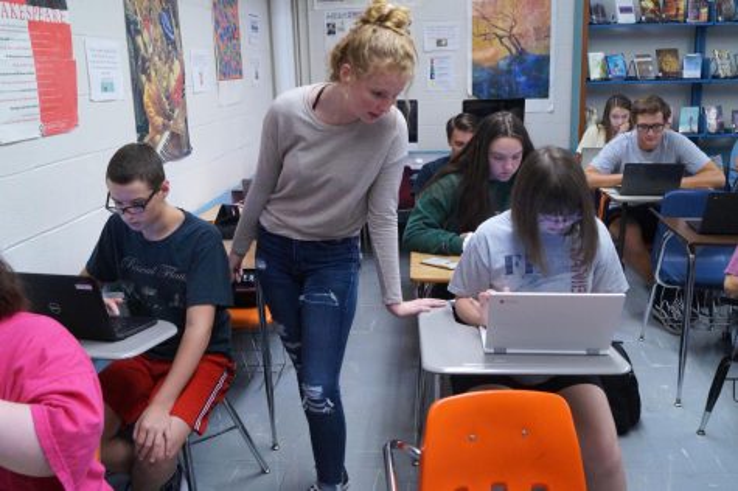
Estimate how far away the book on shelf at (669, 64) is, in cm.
564.5
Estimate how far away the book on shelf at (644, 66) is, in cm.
566.0
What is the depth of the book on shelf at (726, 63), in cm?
559.0
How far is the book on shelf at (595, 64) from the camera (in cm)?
559.0
